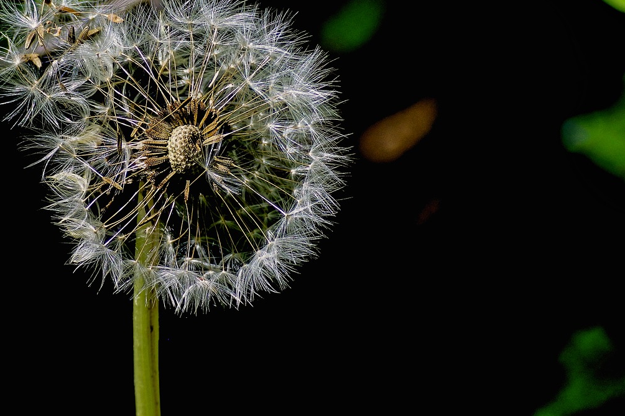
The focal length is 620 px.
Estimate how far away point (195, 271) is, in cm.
8.7
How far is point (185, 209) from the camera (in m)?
0.090
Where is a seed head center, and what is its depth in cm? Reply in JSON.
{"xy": [184, 147], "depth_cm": 8.3}
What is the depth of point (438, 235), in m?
0.105
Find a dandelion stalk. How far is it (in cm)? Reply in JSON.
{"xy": [146, 338], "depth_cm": 9.2}
